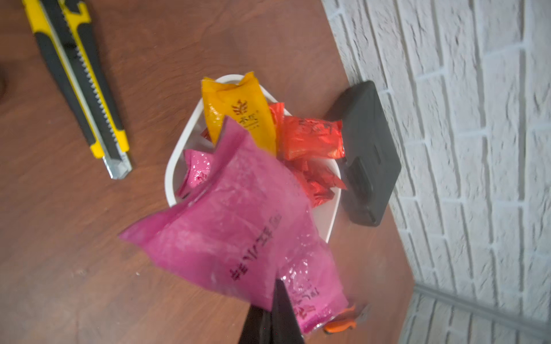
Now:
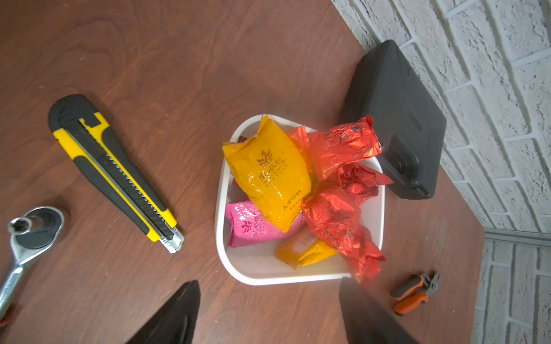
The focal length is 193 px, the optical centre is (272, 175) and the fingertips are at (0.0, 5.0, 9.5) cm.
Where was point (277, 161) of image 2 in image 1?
[251, 117]
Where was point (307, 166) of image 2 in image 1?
[277, 141]
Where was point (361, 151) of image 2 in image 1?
[326, 147]
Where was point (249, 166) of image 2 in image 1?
[222, 107]
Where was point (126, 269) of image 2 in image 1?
[49, 176]
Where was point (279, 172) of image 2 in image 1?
[249, 128]
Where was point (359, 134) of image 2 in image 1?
[328, 132]
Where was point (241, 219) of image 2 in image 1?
[199, 169]
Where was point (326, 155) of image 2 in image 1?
[295, 138]
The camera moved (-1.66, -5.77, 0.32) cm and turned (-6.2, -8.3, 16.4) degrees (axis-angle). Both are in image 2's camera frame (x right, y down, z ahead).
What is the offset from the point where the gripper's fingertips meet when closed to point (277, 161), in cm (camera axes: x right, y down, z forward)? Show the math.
Match in image 1: (251, 117)
Lens distortion: small
Without the rotation = (251, 117) rotated by (6.2, 8.3, -16.4) degrees = (259, 99)
Parallax in y = 99 - 161 = -62 px
Pixels from centre = 99 - 175 = -76 px
Depth = (focal length × move down - pixels from centre × move ahead) / parallax = (193 × (-5.77) - (-76) × 0.32) / (-62) = (-1113.61 - (-24.32)) / (-62) = -1089.29 / (-62) = 17.6 cm
Right of the camera = (x - centre x) × depth / focal length = (277 - 272) × 17.6 / 193 = 0.5 cm
Down from the camera = (y - centre y) × depth / focal length = (161 - 175) × 17.6 / 193 = -1.3 cm
From the fingertips = (right, down, depth) - fingertips = (0.5, -1.3, 17.6) - (0.0, 5.0, 9.5) = (0.5, -6.3, 8.1) cm
Would closing now pinch that exact spot? no
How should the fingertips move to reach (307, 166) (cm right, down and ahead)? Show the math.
Match in image 1: (277, 141)
Lens distortion: small
Without the rotation = (277, 141) rotated by (6.2, 8.3, -16.4) degrees = (292, 115)
Parallax in y = 115 - 166 = -51 px
Pixels from centre = 115 - 175 = -60 px
Depth = (focal length × move down - pixels from centre × move ahead) / parallax = (193 × (-5.77) - (-60) × 0.32) / (-51) = (-1113.61 - (-19.2)) / (-51) = -1094.41 / (-51) = 21.5 cm
Right of the camera = (x - centre x) × depth / focal length = (307 - 272) × 21.5 / 193 = 3.9 cm
Down from the camera = (y - centre y) × depth / focal length = (166 - 175) × 21.5 / 193 = -1.0 cm
From the fingertips = (right, down, depth) - fingertips = (3.9, -1.0, 21.5) - (0.0, 5.0, 9.5) = (3.9, -6.0, 12.0) cm
Would closing now pinch that exact spot? no
